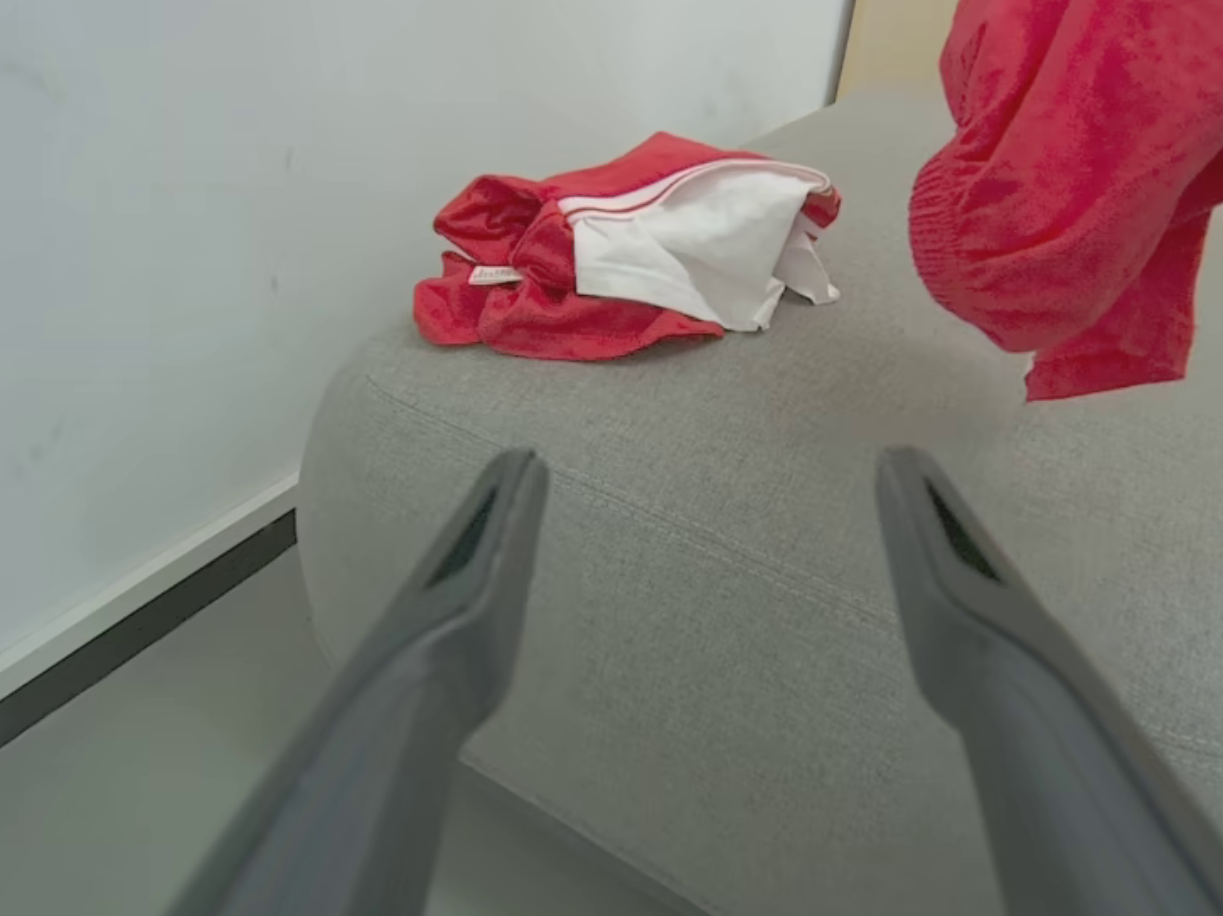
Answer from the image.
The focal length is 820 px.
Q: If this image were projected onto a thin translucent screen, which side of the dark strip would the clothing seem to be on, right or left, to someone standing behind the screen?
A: left
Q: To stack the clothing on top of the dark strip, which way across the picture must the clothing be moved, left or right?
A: left
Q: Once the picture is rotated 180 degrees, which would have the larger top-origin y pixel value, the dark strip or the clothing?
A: the clothing
